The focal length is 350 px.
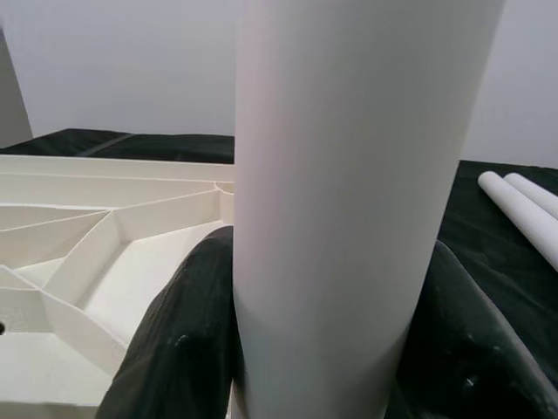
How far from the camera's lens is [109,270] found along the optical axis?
10.85 inches

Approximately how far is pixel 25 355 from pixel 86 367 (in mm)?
38

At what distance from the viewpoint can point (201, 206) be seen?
1.141ft

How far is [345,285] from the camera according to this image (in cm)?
5.5

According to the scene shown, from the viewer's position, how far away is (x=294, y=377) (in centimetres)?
6.0

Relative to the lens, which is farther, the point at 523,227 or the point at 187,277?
the point at 523,227

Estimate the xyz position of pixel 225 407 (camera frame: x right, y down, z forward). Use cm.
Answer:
(-0.9, 3.5, 6.0)

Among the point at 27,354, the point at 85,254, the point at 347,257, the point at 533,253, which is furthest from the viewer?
the point at 533,253

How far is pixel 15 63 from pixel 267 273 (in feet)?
2.579

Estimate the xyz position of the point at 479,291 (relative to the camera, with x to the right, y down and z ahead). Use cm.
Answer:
(3.5, 1.5, 6.0)

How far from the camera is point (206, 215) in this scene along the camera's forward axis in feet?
1.151

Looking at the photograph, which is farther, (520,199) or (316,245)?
(520,199)

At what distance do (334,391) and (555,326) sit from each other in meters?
0.273

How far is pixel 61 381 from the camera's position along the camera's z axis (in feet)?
0.618

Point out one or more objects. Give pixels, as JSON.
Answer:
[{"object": "leg", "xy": [350, 175]}]

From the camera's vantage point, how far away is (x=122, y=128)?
651 millimetres

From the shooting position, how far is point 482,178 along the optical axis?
0.455 m

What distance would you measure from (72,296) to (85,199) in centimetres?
16.2
